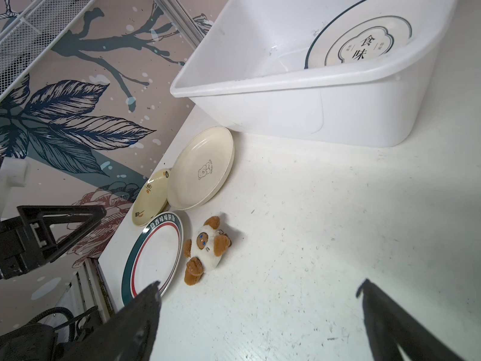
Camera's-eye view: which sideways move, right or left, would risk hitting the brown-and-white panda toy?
left

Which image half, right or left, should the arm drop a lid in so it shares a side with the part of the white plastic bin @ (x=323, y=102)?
right

